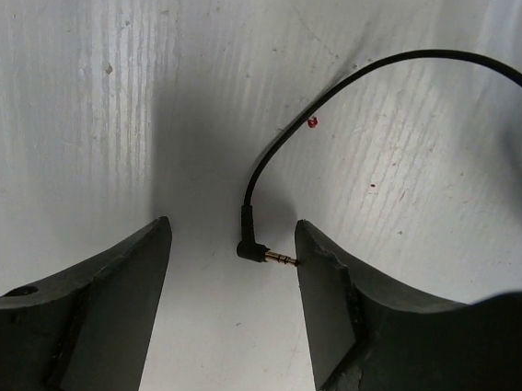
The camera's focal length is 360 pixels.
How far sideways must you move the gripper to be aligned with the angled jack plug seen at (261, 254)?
Should be 0.012 meters to the right.
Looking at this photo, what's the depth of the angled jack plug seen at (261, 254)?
That's 0.152 meters.
